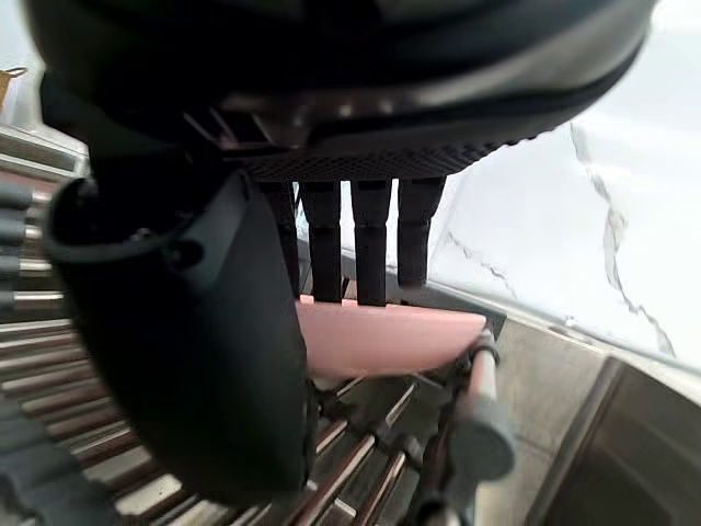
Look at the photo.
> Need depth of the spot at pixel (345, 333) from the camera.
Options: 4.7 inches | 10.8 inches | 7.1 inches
4.7 inches
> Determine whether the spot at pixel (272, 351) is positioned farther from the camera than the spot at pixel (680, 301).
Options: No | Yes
No
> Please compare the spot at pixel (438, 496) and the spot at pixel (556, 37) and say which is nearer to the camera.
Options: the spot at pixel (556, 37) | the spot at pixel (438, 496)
the spot at pixel (556, 37)
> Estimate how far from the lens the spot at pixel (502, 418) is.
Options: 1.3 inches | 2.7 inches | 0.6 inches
2.7 inches
